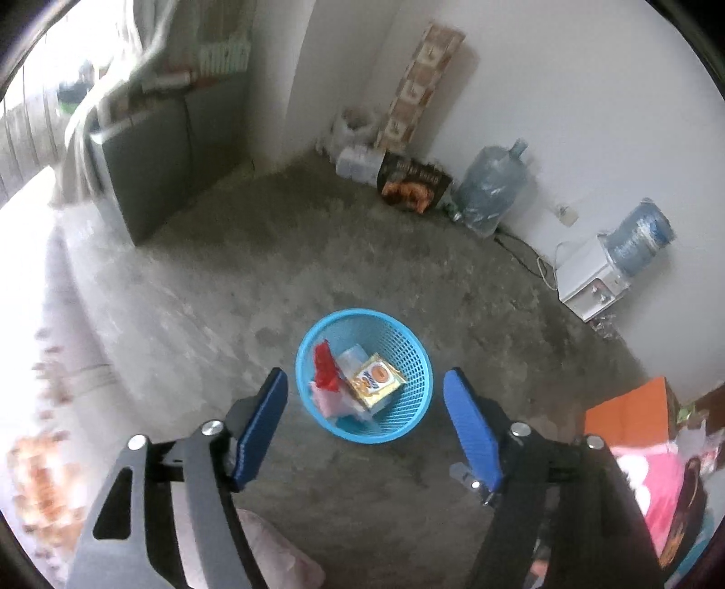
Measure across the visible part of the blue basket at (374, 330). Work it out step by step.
Actual size ~ 24.9 cm
Opposite edges: (302, 340), (425, 411)
Size in the image = sqrt((425 - 302)**2 + (411 - 340)**2) = 142 px
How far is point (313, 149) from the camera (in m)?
1.17
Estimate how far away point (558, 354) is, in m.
1.00
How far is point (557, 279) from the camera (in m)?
1.31
